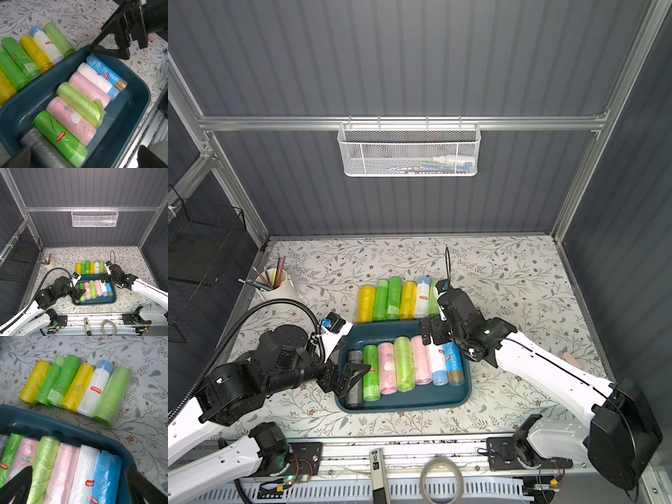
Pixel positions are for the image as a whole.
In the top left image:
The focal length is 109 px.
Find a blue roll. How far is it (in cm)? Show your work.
Position in the image: (104, 71)
Edge pixels: (87, 56), (124, 88)
Size in pixels = √((124 − 87)² + (88 − 56)²) = 49 px
Physical size ≈ 15.0 cm
Distance from the camera = focal length × physical size ÷ size in pixels = 109 × 15.0 ÷ 49 = 33.4 cm
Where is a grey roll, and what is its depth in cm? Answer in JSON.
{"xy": [48, 157], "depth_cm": 22.8}
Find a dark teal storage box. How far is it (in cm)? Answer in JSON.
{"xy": [144, 93], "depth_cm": 32.4}
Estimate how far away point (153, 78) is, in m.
0.441
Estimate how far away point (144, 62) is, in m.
0.469
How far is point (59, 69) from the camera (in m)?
0.302
